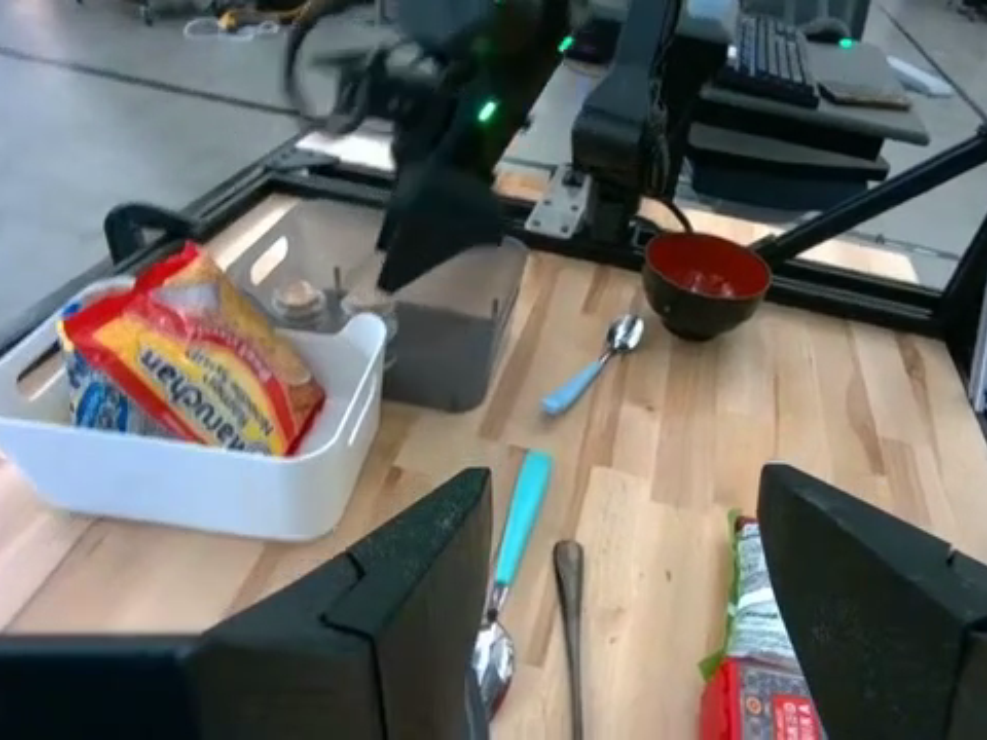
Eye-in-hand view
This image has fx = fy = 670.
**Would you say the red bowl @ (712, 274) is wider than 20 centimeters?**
No

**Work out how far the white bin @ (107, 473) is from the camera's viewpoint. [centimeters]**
36.0

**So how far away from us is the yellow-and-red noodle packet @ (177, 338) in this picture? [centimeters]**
37.0

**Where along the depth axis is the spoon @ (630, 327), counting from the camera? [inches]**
23.5

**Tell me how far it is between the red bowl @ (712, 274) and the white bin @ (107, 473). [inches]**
19.5

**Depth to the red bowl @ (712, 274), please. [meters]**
0.631

